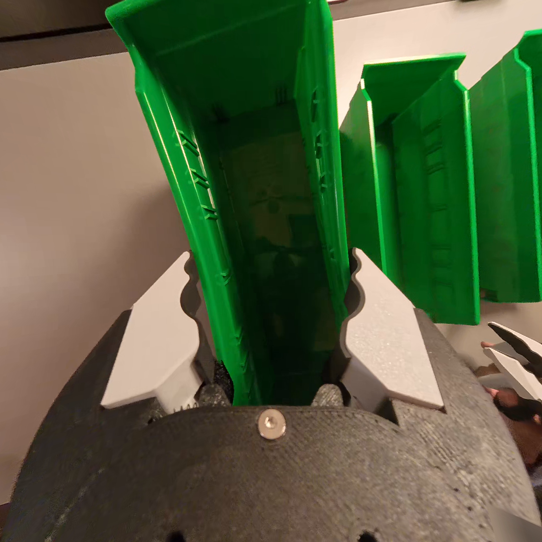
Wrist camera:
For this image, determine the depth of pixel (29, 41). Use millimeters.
281 millimeters
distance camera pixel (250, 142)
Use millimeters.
203 millimeters
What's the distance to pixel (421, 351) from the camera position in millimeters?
70 millimeters
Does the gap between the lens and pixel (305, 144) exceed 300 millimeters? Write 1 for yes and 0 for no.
0
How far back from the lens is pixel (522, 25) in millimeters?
327 millimeters
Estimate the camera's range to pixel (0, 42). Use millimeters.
278 millimeters
